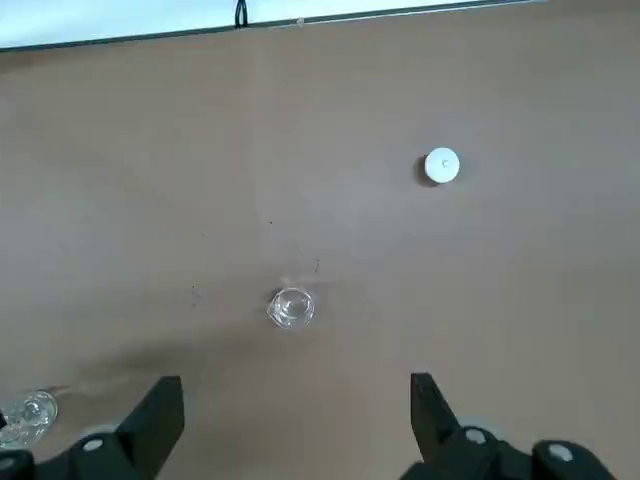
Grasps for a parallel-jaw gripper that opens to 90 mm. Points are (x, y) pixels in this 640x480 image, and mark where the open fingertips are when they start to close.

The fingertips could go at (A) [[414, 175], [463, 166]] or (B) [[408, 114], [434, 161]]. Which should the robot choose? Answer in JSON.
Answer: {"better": "A", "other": "finger_hits_object"}

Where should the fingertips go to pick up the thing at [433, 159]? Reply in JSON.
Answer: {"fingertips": [[427, 147], [448, 187]]}

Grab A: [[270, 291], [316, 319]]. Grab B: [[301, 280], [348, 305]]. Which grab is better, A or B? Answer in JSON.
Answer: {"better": "A", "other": "slips"}

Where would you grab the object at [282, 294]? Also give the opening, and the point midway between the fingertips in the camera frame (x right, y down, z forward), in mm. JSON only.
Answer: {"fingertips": [[266, 298], [318, 315]], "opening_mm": 85, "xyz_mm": [-45, 101, 600]}

